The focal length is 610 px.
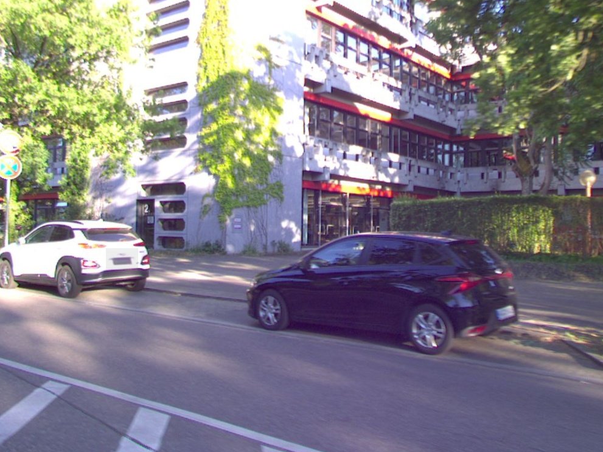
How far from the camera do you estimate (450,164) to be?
42.5 m

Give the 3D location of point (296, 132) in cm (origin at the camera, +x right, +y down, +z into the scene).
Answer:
(-21, -410, 2739)

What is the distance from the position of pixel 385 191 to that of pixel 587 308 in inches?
962

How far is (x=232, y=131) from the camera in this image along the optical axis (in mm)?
24083

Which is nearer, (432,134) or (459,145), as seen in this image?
(432,134)

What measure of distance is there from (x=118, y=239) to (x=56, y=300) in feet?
5.43

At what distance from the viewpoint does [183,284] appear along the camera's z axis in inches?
575

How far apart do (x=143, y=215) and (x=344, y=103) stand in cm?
1177

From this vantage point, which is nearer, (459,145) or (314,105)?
(314,105)

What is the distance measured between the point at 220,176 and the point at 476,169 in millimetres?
22027

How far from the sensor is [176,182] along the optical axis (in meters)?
25.9

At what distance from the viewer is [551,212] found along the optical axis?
16644 mm

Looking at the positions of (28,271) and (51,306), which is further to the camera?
(28,271)

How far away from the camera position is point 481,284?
23.8ft

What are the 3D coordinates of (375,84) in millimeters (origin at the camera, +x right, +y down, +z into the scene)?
(4046, -7545, 32916)

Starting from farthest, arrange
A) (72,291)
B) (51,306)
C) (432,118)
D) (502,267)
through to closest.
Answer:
1. (432,118)
2. (72,291)
3. (51,306)
4. (502,267)

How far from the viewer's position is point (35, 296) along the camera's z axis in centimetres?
1287

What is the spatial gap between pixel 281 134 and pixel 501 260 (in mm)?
19540

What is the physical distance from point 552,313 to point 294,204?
17918 millimetres

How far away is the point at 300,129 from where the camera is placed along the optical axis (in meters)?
27.6

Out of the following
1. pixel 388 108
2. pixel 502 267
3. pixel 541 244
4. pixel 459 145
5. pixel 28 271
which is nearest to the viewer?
pixel 502 267

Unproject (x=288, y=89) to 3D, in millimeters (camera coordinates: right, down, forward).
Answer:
(-562, -5942, 26875)

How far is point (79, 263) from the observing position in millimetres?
12299
